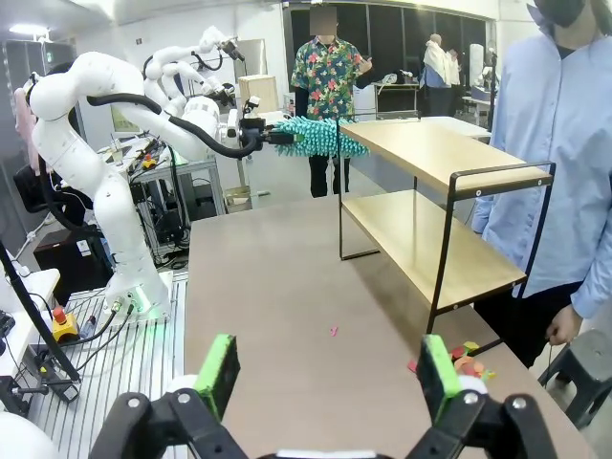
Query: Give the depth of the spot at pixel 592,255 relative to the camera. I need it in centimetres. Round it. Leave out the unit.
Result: 56
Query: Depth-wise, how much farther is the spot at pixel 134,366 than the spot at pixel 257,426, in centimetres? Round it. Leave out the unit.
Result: 28
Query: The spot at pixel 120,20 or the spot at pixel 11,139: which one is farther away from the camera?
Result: spot at pixel 120,20
